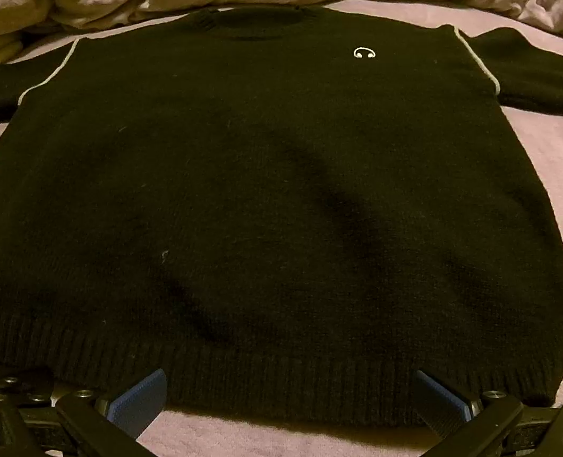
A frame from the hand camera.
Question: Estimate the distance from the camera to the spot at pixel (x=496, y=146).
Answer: 12.3 in

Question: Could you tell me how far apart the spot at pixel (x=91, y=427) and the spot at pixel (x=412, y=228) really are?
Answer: 8.6 in

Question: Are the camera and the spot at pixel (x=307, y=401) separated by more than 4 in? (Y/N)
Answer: Y

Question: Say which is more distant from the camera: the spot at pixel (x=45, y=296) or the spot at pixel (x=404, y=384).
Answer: the spot at pixel (x=45, y=296)

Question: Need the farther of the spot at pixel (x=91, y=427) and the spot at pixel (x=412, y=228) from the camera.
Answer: the spot at pixel (x=412, y=228)

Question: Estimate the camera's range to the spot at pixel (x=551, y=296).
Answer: 8.6 in

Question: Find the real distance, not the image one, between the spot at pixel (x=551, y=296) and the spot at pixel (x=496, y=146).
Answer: 5.9 in

